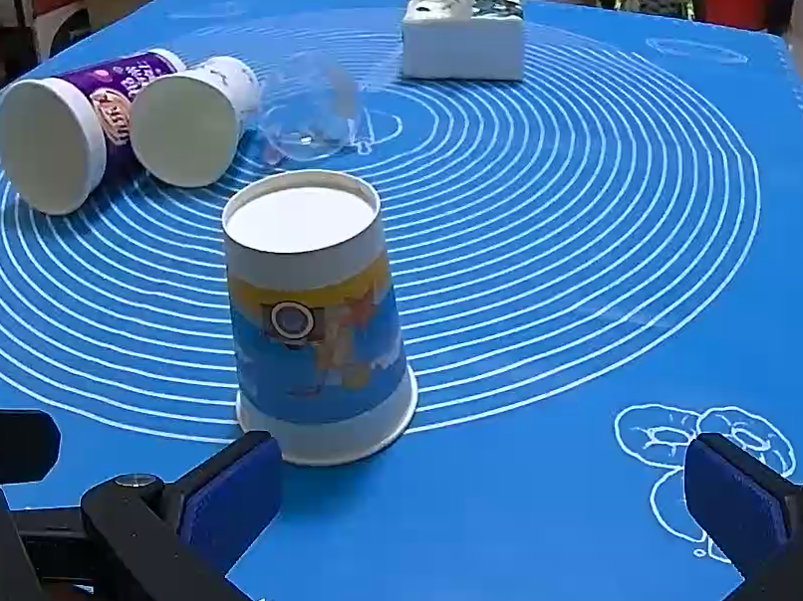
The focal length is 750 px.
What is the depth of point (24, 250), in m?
0.345
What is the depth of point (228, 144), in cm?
38.8
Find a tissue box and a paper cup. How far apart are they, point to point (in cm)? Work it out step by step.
Tissue box: at (483, 47), depth ≈ 51.9 cm
Paper cup: at (323, 365), depth ≈ 22.9 cm
Difference in the image plane ≈ 19.9 cm
Depth difference = 51.9 - 22.9 = 29.0 cm
Distance = √(difference in the image plane² + depth difference²) = √(19.9² + 29.0²) = 35.2 cm
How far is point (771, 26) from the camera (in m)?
2.085
